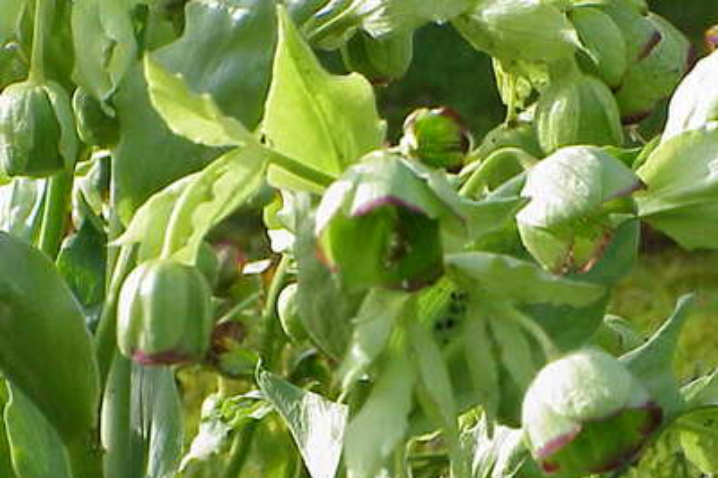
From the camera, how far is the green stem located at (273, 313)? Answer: 47.0 centimetres
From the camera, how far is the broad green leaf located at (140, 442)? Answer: 38.1 centimetres
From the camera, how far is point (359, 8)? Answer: 36.4 centimetres
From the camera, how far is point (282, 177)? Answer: 31.4 centimetres
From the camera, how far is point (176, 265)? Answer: 30.9 centimetres
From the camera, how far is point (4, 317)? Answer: 33.7 centimetres
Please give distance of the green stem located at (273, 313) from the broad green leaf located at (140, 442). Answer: 9.3 centimetres
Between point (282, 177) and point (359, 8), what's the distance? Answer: 5.7 centimetres
